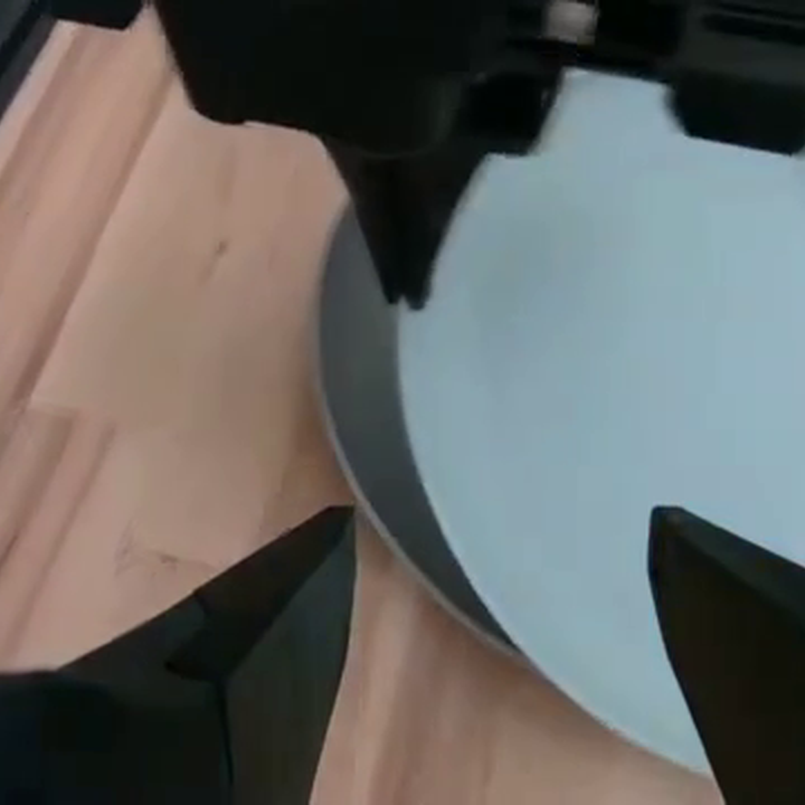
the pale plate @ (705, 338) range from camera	11 in
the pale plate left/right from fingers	4 in to the right
